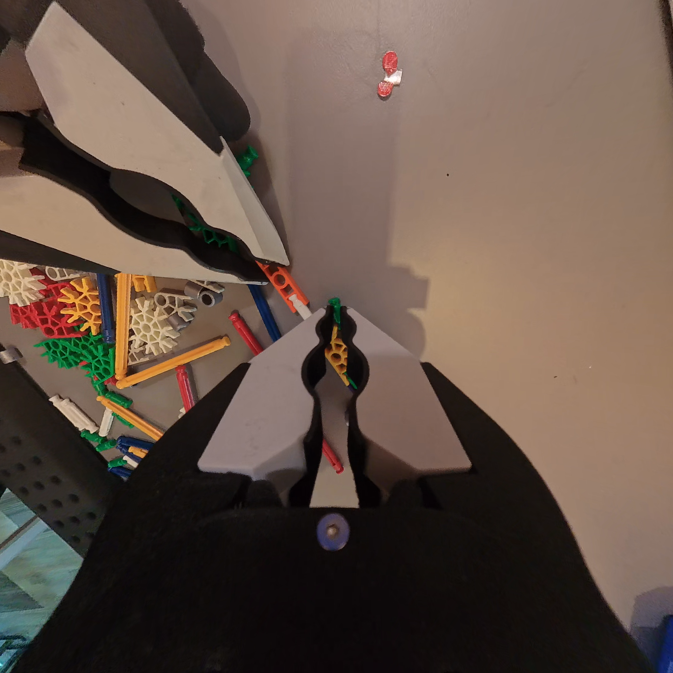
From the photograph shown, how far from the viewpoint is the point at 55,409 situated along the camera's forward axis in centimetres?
22.7

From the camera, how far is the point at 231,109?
0.106m

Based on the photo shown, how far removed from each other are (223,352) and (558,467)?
220 millimetres

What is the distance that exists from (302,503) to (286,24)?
276mm

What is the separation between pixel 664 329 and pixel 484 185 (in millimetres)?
111

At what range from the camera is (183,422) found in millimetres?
74

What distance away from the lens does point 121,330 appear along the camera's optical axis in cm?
17.5

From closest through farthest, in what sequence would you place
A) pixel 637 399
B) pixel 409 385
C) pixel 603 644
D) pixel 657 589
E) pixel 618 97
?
pixel 603 644, pixel 409 385, pixel 618 97, pixel 637 399, pixel 657 589

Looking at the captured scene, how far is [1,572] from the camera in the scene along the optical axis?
242.8 centimetres

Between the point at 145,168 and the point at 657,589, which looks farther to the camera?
the point at 657,589

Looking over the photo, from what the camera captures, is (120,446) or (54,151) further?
(120,446)

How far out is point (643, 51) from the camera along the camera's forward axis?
0.336 ft

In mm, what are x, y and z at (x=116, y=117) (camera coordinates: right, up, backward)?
(-59, 58, -75)

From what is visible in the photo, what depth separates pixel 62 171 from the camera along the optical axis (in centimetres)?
8.4

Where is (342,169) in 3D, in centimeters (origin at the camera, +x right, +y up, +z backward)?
(0.3, 7.9, -13.3)

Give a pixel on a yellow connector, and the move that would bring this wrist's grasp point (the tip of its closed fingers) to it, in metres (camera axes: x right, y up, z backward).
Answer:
(337, 355), offset (0.000, -0.026, -0.016)

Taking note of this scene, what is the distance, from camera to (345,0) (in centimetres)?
11.1

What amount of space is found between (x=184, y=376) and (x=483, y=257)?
0.618 ft
